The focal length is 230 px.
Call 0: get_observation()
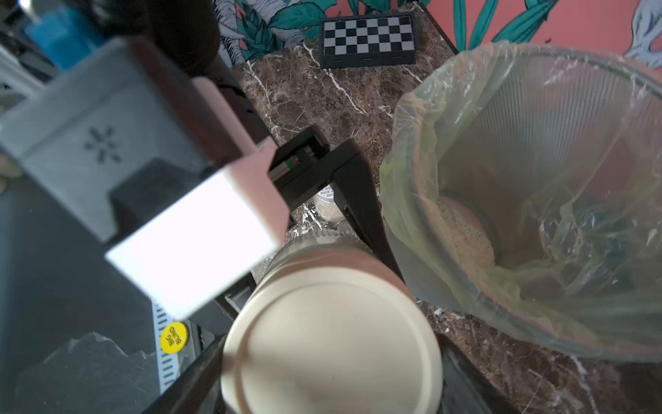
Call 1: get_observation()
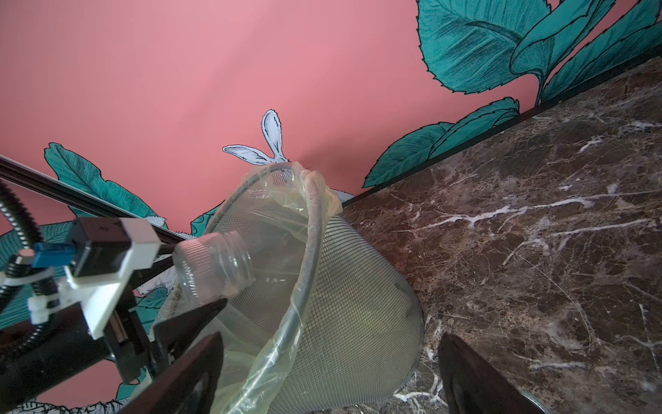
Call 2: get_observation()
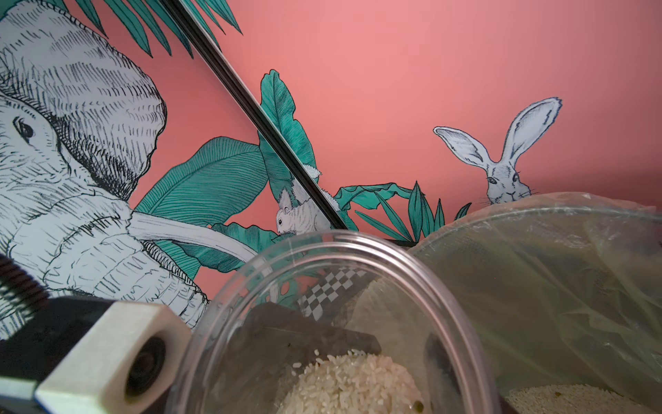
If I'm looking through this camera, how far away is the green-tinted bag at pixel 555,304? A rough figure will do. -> Close to 9 inches.
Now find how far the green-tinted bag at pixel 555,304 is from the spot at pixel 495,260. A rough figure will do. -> My estimate is 3 inches.
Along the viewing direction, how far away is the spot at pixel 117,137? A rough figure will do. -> Looks like 20 inches.
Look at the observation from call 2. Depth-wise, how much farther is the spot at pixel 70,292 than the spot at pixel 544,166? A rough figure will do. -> Depth difference is 4 inches.
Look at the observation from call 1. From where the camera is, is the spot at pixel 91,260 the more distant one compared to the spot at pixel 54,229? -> no
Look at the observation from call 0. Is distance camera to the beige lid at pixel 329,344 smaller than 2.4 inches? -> no
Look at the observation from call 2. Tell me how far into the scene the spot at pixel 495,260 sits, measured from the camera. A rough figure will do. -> 9 inches from the camera.
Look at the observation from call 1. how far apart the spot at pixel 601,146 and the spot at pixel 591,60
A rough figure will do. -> I'd say 6 inches.
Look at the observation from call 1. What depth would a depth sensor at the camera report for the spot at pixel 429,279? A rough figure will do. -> It's about 15 inches away.
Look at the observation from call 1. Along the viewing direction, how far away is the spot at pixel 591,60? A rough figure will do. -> Roughly 15 inches from the viewpoint.
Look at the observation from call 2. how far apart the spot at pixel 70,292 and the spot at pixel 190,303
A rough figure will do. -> Somewhere around 9 inches.
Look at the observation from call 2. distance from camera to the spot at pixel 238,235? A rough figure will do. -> I'd say 26 inches.
